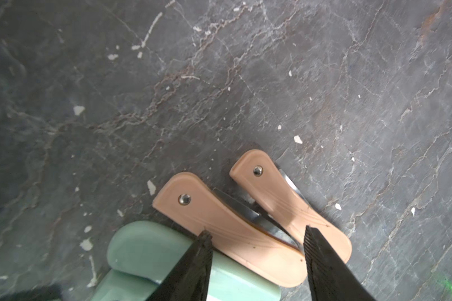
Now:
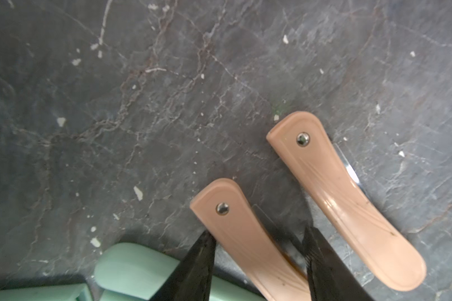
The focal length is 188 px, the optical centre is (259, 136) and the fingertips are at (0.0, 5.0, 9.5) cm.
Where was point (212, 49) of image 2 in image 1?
[239, 70]
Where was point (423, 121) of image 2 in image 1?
[364, 138]
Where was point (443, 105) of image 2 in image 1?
[373, 129]
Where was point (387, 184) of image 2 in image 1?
[345, 180]
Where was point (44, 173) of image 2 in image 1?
[37, 164]
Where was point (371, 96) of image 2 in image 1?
[337, 119]
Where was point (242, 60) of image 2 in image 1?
[260, 82]
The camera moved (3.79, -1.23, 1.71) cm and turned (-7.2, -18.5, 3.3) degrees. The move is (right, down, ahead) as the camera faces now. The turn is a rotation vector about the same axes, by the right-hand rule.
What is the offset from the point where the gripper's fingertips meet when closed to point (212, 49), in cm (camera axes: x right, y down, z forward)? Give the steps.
In image 1: (239, 70)
Lens distortion: small
With the camera's turn undone = (239, 70) rotated by (7.2, 18.5, -3.3) degrees = (296, 40)
Disparity in x = 296 - 212 = 84 px
Pixels from centre = 296 - 259 = 37 px
Depth = (focal length * move right - pixels from centre * move ahead) / disparity = (188 * 3.79 - 37 * 1.71) / 84 = (712.52 - 63.27) / 84 = 649.25 / 84 = 7.7 cm
Right of the camera: about -1.9 cm
Down from the camera: about -3.4 cm
Offset = (right, down, depth) - fingertips = (-1.9, -3.4, 7.7) - (0.0, 5.0, 9.5) = (-1.9, -8.4, -1.8) cm
Between the fingers? no
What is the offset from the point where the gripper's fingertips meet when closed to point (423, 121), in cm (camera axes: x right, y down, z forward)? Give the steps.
In image 1: (364, 138)
Lens distortion: small
With the camera's turn undone = (364, 138) rotated by (7.2, 18.5, -3.3) degrees = (466, 101)
Disparity in x = 466 - 423 = 43 px
Pixels from centre = 466 - 259 = 207 px
Depth = (focal length * move right - pixels from centre * move ahead) / disparity = (188 * 3.79 - 207 * 1.71) / 43 = (712.52 - 353.97) / 43 = 358.55 / 43 = 8.3 cm
Right of the camera = (x - centre x) * depth / focal length = (423 - 259) * 8.3 / 188 = 7.2 cm
Down from the camera = (y - centre y) * depth / focal length = (121 - 136) * 8.3 / 188 = -0.7 cm
Offset = (right, down, depth) - fingertips = (7.2, -0.7, 8.3) - (0.0, 5.0, 9.5) = (7.2, -5.7, -1.2) cm
Between the fingers? no
